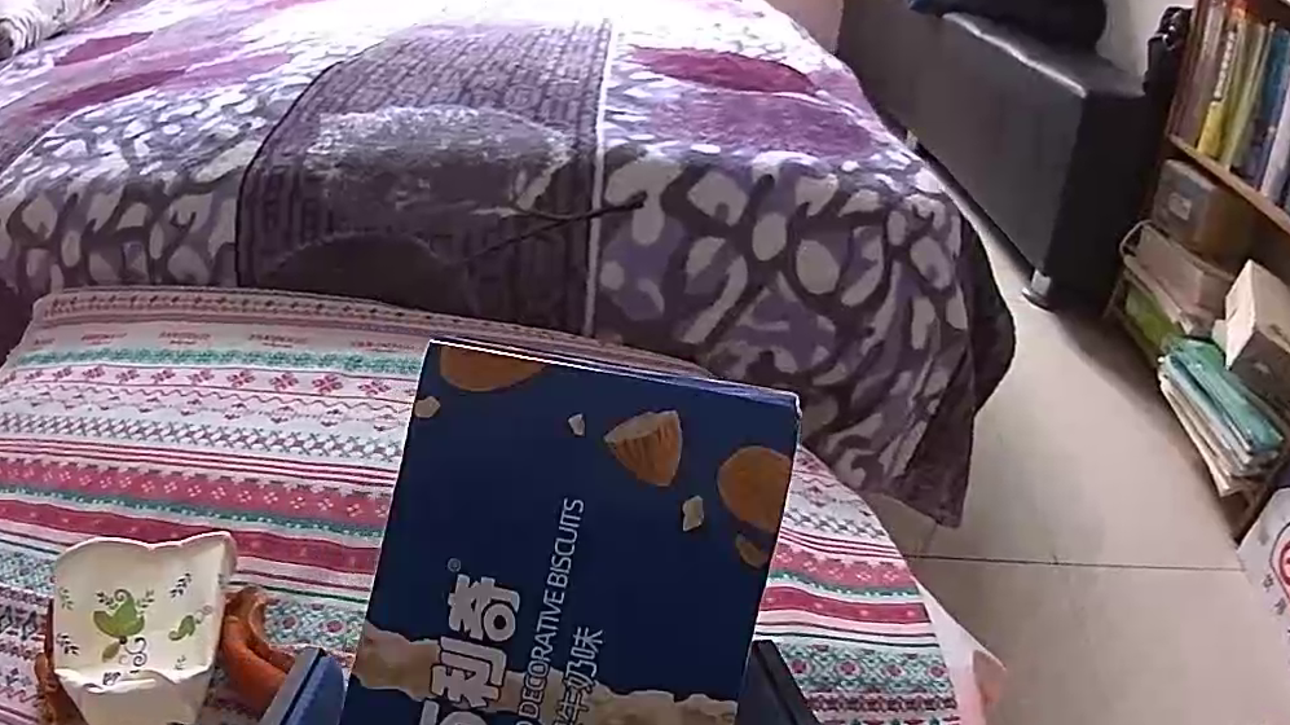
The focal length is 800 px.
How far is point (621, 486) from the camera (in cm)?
10.6
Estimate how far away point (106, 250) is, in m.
0.558
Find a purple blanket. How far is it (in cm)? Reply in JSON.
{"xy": [425, 153], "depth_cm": 53.3}
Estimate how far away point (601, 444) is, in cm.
10.7
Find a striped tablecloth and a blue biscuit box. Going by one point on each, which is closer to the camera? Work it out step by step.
Striped tablecloth: at (168, 438), depth ≈ 41.0 cm
Blue biscuit box: at (554, 707), depth ≈ 10.2 cm
Comparison: 10.2 < 41.0
Closer: blue biscuit box
